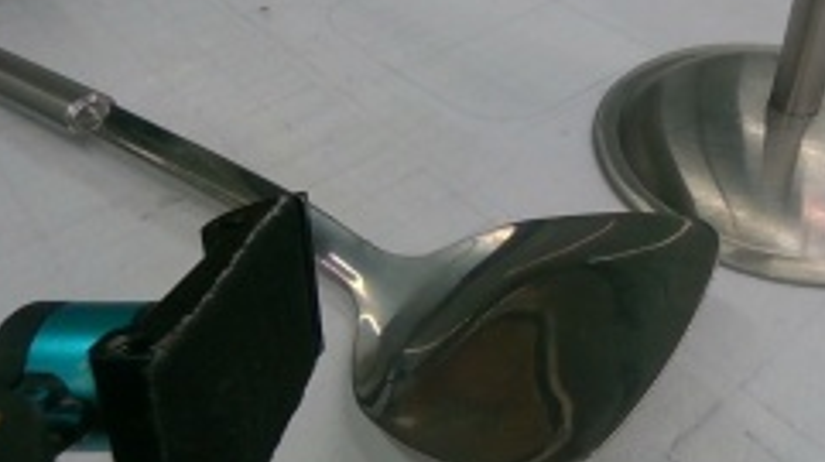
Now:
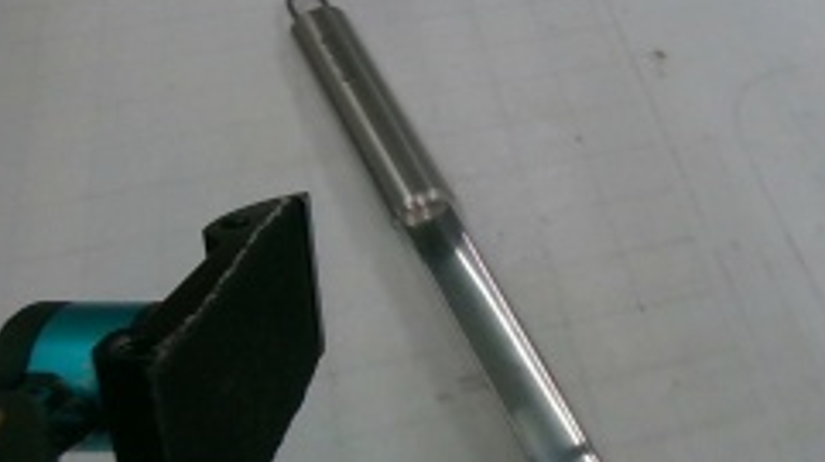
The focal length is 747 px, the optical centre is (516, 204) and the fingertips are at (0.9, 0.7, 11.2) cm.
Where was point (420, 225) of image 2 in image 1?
[91, 122]
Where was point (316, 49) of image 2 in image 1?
out of view
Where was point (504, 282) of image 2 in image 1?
[183, 139]
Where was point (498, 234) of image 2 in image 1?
[167, 124]
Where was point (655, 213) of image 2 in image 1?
[285, 81]
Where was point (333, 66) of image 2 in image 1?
out of view
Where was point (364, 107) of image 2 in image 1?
[16, 76]
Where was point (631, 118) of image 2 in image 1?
[252, 43]
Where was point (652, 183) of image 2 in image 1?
[277, 68]
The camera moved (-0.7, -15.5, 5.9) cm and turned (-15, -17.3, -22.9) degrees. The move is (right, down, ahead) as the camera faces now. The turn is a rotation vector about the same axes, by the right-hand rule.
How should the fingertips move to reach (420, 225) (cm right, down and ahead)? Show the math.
Same point in image 1: (91, 122)
Lens distortion: small
Without the rotation = (91, 122) rotated by (15, 17.3, 22.9) degrees = (425, -179)
Parallax in y = -179 - 225 = -404 px
Pixels from centre = -179 - 204 = -383 px
Depth = (focal length × move down - pixels from centre × move ahead) / parallax = (747 × (-15.5) - (-383) × 5.9) / (-404) = (-11578.5 - (-2259.7)) / (-404) = -9318.8 / (-404) = 23.1 cm
Right of the camera = (x - centre x) × depth / focal length = (420 - 516) × 23.1 / 747 = -3.0 cm
Down from the camera = (y - centre y) × depth / focal length = (225 - 204) × 23.1 / 747 = 0.6 cm
Offset = (right, down, depth) - fingertips = (-3.0, 0.6, 23.1) - (0.9, 0.7, 11.2) = (-3.9, -0.1, 11.9) cm
Between the fingers? no
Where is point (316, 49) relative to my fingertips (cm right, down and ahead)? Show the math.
Same point in image 1: out of view, so can't triangulate
Depth ≈ 26.7 cm
Right of the camera = (x - centre x) × depth / focal length = (316 - 516) × 26.7 / 747 = -7.1 cm
Down from the camera = (y - centre y) × depth / focal length = (49 - 204) × 26.7 / 747 = -5.5 cm
Offset = (right, down, depth) - fingertips = (-7.1, -5.5, 26.7) - (0.9, 0.7, 11.2) = (-8.0, -6.2, 15.5) cm
Between the fingers? no
